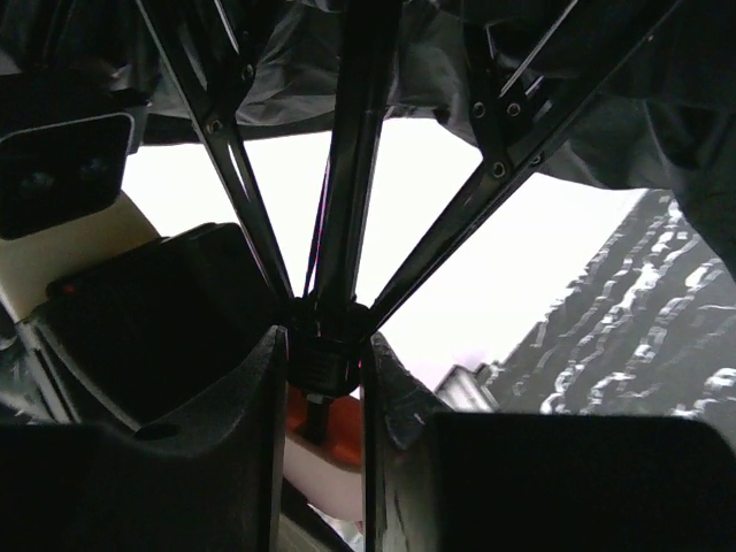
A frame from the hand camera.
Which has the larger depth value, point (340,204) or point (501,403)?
point (501,403)
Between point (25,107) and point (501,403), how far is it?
68.7 cm
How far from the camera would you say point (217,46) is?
10.4 cm
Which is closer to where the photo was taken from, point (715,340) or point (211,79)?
point (211,79)
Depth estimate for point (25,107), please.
12.7 cm
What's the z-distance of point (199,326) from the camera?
16.1 cm
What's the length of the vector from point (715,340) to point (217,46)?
58.3 cm
